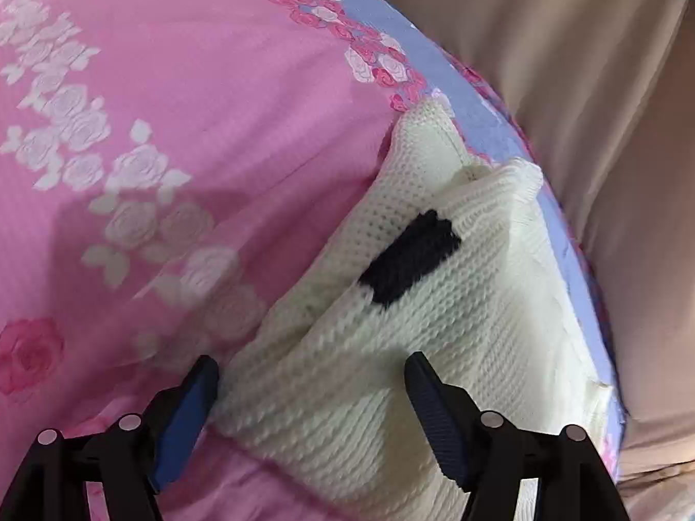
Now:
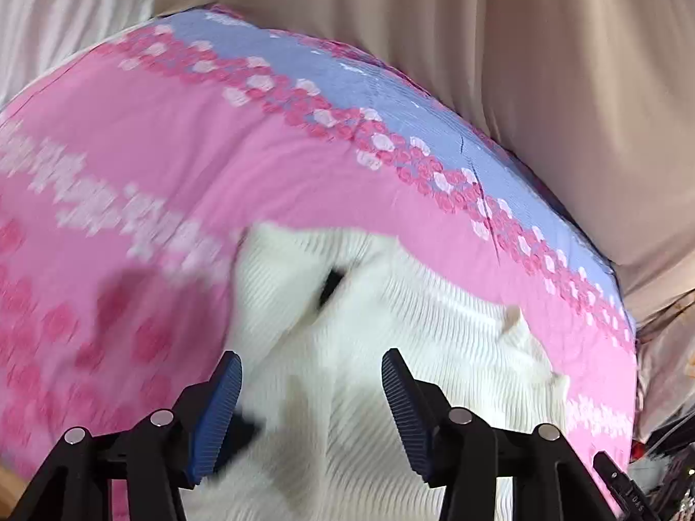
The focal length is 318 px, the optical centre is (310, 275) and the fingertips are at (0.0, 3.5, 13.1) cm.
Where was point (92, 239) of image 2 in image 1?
[42, 191]
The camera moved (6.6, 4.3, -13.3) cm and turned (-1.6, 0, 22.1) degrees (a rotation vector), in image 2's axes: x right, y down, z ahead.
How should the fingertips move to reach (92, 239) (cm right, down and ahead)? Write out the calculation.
Same point in image 1: (42, 191)
Lens distortion: too large to triangulate
Depth by eye ≈ 23.3 cm
Right of the camera ≈ -19.4 cm
Down from the camera ≈ -3.2 cm
From the fingertips = (right, down, depth) − fingertips = (-19.4, -3.2, 23.3) − (0.0, 3.5, 13.1) = (-19.4, -6.7, 10.2) cm
Would the fingertips close on that exact spot? no
